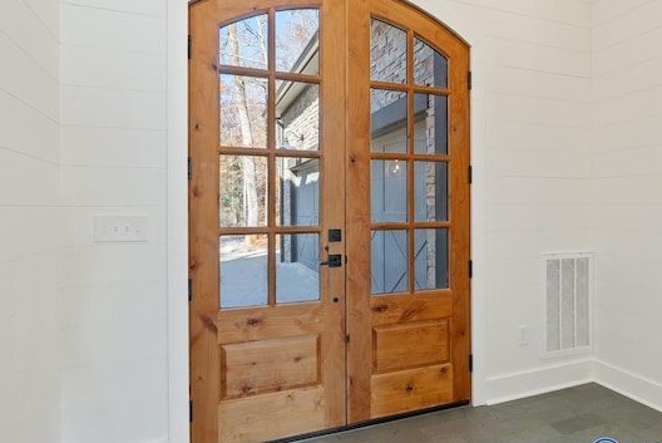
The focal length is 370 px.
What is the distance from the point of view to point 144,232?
178 cm

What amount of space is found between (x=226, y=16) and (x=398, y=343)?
208cm

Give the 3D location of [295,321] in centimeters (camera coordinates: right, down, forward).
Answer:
(-20, 56, 206)

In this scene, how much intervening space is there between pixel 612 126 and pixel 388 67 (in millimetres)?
1733

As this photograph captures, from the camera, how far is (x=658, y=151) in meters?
2.45

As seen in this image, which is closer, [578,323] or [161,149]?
[161,149]

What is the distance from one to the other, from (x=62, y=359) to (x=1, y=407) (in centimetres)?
52

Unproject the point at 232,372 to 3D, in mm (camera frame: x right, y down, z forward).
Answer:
(-522, 792, 1940)

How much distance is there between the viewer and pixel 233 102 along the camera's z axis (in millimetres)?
1954

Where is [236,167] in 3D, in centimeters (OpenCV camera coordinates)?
(-51, -29, 196)

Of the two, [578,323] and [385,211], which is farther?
[578,323]

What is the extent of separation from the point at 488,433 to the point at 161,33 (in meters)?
2.79

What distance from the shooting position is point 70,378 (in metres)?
1.68

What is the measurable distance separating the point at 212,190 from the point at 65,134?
0.69 metres

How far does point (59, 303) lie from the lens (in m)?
1.65

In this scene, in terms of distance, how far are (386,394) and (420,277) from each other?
728 millimetres

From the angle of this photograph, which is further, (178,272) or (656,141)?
(656,141)

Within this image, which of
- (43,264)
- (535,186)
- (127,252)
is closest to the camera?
(43,264)

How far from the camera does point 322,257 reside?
2.11 meters

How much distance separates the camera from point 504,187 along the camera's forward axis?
8.28ft

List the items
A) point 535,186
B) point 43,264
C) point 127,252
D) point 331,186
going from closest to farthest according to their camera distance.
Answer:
point 43,264 → point 127,252 → point 331,186 → point 535,186

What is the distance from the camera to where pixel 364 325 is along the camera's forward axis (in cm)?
220

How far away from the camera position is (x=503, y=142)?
2.51 m
